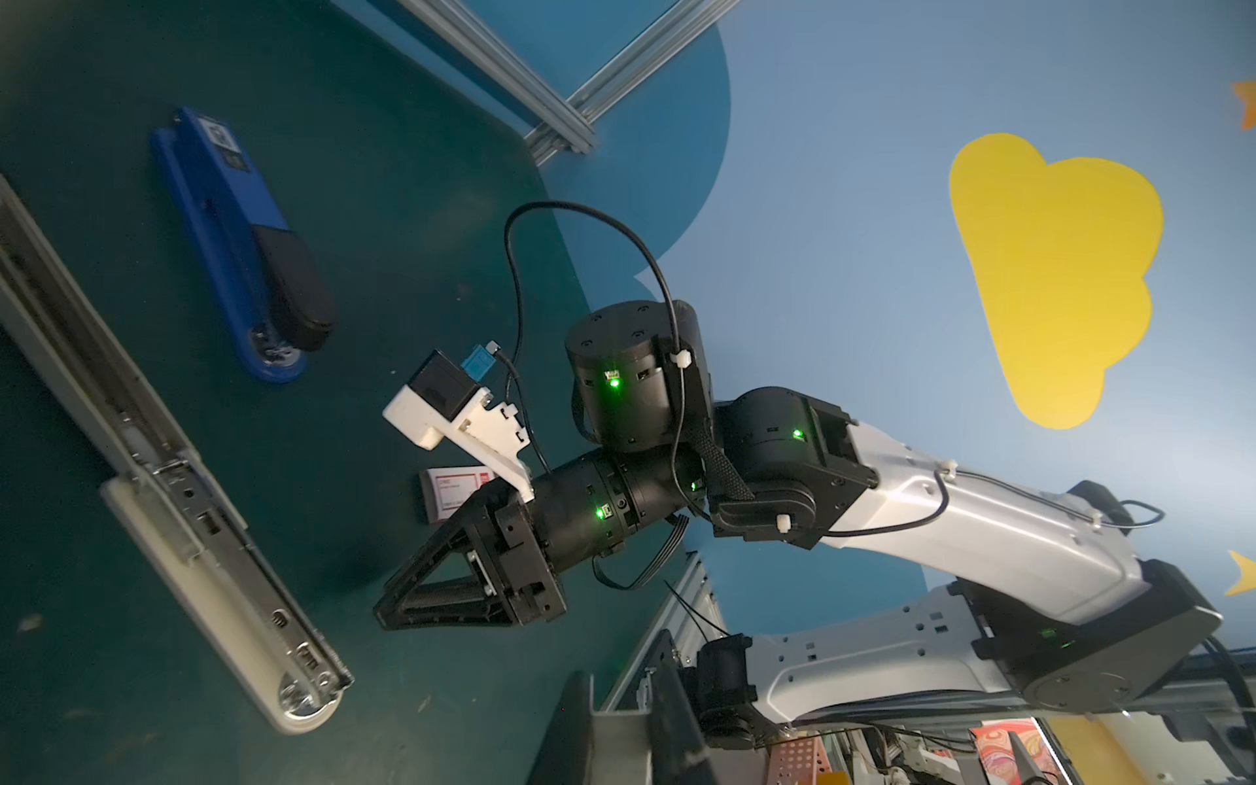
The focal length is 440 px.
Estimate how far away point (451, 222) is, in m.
0.475
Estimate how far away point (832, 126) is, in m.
0.583
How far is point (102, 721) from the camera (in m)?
0.181
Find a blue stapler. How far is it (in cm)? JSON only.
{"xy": [272, 292], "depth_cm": 24.9}
